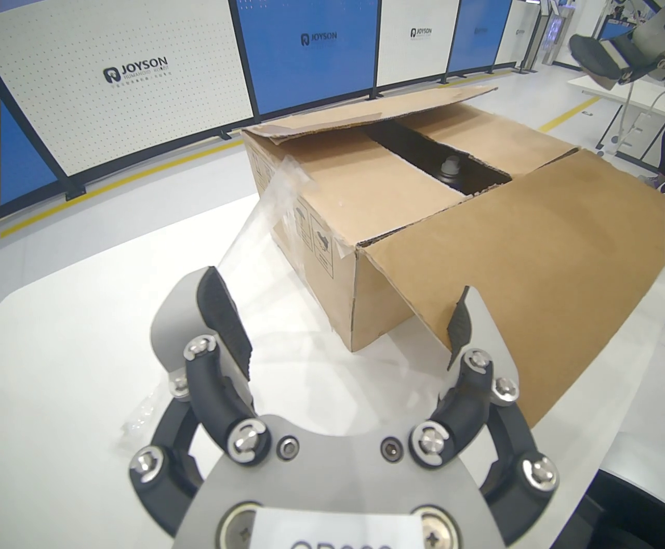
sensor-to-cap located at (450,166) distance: 316 millimeters.
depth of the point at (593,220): 185 millimeters.
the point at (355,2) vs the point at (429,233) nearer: The point at (429,233).
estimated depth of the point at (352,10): 2072 millimeters.
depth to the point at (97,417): 236 millimeters.
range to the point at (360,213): 184 millimeters.
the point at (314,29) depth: 2000 millimeters.
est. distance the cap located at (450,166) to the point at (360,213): 206 millimeters.
